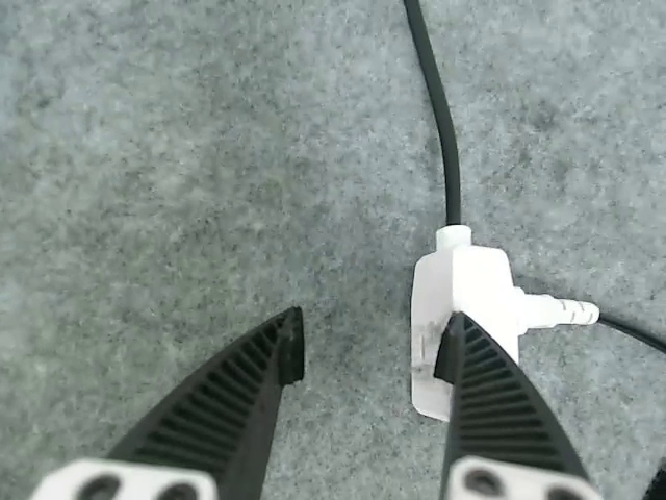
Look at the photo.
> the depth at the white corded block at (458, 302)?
0.134 meters.
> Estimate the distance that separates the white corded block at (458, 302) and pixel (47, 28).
0.158 meters.
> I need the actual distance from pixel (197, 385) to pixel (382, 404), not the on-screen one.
0.074 meters.
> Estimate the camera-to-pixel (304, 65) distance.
0.167 meters.
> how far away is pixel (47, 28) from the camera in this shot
0.154 meters.
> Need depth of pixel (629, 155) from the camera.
0.187 meters.
